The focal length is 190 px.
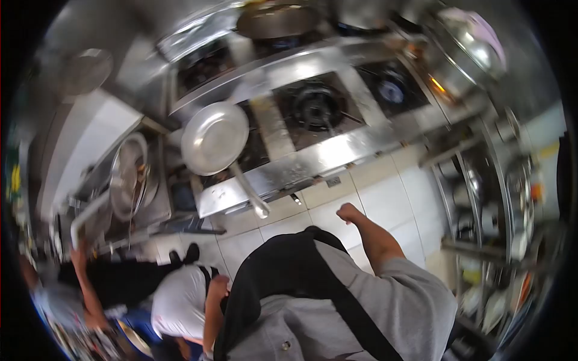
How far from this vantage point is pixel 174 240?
145.7cm

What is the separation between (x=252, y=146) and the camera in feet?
2.281

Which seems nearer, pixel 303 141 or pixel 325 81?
pixel 303 141

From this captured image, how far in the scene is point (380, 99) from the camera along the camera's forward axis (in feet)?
2.316

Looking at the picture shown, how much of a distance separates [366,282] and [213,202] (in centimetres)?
63.3

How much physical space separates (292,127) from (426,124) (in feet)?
2.190

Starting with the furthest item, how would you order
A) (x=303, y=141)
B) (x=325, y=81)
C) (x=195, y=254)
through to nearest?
(x=195, y=254), (x=325, y=81), (x=303, y=141)

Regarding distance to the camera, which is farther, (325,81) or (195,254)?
(195,254)

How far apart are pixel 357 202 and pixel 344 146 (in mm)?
813

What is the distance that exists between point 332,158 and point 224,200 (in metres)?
0.441

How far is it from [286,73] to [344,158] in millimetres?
469

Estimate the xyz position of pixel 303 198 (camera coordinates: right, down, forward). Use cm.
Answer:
(10.4, 15.3, 139.8)

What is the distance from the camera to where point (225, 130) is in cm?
72.7

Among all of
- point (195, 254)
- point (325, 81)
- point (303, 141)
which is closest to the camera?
point (303, 141)

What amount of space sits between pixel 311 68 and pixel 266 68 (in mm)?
214

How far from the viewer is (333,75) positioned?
2.423 ft

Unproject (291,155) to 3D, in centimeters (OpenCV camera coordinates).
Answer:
(0.7, -8.1, 66.9)

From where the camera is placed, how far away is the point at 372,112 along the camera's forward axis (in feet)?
2.164

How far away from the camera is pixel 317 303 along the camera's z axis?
192 mm

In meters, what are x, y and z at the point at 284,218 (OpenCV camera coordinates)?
(-0.041, 0.314, 1.414)

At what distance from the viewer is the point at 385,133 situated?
2.232 feet

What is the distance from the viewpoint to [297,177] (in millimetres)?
671
